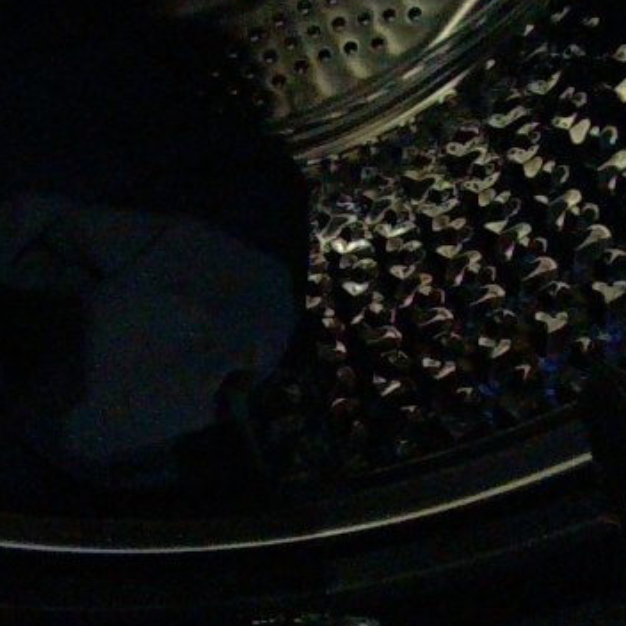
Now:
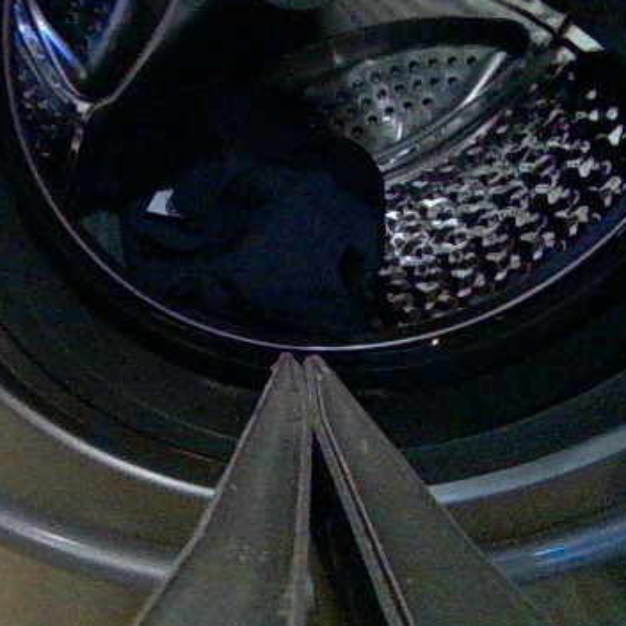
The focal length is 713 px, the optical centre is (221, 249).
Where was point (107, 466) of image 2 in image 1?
out of view
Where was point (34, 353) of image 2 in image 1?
out of view
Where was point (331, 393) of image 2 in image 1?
on the gripper
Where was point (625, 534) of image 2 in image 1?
out of view
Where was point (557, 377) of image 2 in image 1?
out of view
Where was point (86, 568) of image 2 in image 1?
out of view
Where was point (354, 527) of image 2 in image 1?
on the gripper
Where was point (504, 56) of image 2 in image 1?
out of view
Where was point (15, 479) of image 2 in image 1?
out of view
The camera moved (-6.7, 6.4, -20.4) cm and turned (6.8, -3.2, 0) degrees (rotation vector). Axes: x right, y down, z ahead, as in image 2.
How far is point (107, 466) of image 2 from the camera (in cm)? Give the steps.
In image 1: out of view, so can't triangulate
Depth: about 32.5 cm
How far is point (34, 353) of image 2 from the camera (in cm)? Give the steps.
In image 1: out of view, so can't triangulate
Depth: about 28.1 cm
